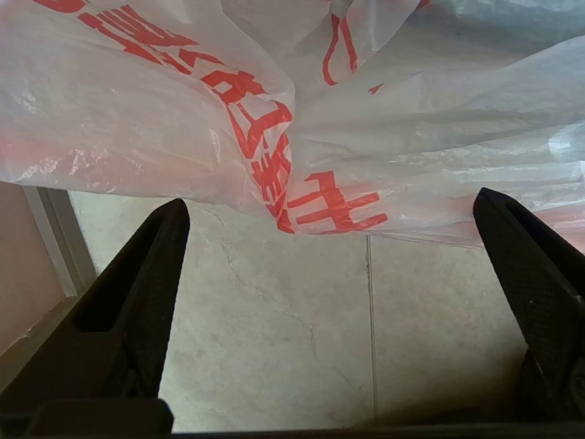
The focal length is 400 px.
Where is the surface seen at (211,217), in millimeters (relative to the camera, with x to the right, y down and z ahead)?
(-77, -2, 380)

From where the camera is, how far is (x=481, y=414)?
43.0 centimetres

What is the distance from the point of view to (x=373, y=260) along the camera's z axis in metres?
0.379

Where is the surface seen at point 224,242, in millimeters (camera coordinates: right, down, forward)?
(-65, 22, 385)

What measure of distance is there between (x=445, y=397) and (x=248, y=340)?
22.5 cm

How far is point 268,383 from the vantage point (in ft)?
1.434

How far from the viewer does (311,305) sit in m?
0.399

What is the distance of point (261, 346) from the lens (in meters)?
0.421

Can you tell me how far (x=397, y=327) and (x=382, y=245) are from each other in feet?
0.304

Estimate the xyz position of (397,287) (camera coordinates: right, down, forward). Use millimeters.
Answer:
(103, 66, 387)

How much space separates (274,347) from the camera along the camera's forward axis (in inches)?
16.53

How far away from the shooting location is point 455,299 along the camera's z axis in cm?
38.8

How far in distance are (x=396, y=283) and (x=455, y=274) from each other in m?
0.057

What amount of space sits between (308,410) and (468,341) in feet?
0.630

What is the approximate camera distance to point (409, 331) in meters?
0.403

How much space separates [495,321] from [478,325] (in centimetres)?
1.6

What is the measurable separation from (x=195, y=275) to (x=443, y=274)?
24.3 cm

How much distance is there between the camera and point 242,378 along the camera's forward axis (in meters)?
0.437
